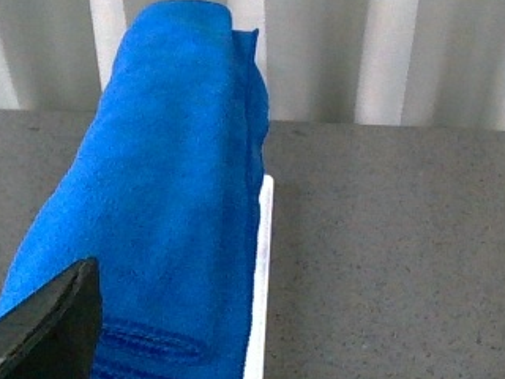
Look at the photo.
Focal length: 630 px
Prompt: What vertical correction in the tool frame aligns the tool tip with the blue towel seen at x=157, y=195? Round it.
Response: down 12 cm

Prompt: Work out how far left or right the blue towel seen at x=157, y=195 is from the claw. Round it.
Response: left 8 cm

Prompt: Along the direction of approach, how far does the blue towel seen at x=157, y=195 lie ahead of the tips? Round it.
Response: 20 cm

